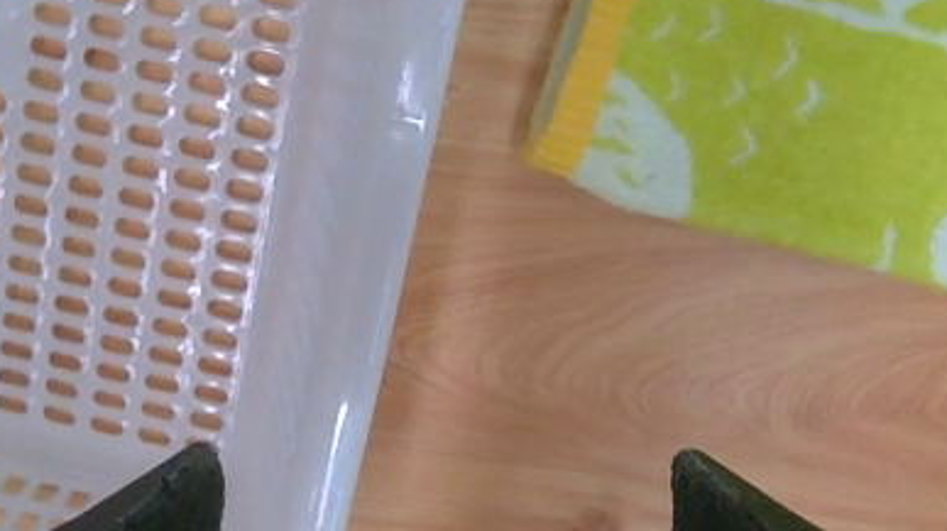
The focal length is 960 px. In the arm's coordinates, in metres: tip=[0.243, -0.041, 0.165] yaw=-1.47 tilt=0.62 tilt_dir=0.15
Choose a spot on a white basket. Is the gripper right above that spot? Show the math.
White basket: at (52, 52)
Going straight down, the gripper lands at: (466, 287)
Offset right in the image ~ -0.121 m
Offset up in the image ~ 0.070 m
Image right, in the arm's axes = (cos(yaw), sin(yaw)) = (cos(-1.47), sin(-1.47)) = (0.101, -0.995)
Image up, in the arm's axes = (-sin(yaw), cos(yaw)) = (0.995, 0.101)
Move = offset right * image right + offset up * image up = -0.121 * (0.101, -0.995) + 0.070 * (0.995, 0.101) = (0.057, 0.127) m
Goal = tip + move = (0.243, -0.041) + (0.057, 0.127) = (0.300, 0.086) m
Distance to move = sqrt(0.057**2 + 0.127**2) = 0.139 m
Lined up (within 0.02 m)? 0.139 >= 0.02, so no
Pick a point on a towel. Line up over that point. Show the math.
Towel: at (889, 35)
Going straight down, the gripper lands at: (466, 287)
Offset right in the image ~ 0.121 m
Offset up in the image ~ 0.075 m
Image right, in the arm's axes = (cos(yaw), sin(yaw)) = (cos(-1.47), sin(-1.47)) = (0.101, -0.995)
Image up, in the arm's axes = (-sin(yaw), cos(yaw)) = (0.995, 0.101)
Move = offset right * image right + offset up * image up = 0.121 * (0.101, -0.995) + 0.075 * (0.995, 0.101) = (0.087, -0.113) m
Goal = tip + move = (0.243, -0.041) + (0.087, -0.113) = (0.330, -0.154) m
Distance to move = sqrt(0.087**2 + (-0.113)**2) = 0.143 m
Lined up before moving (within 0.02 m)? 0.143 >= 0.02, so no
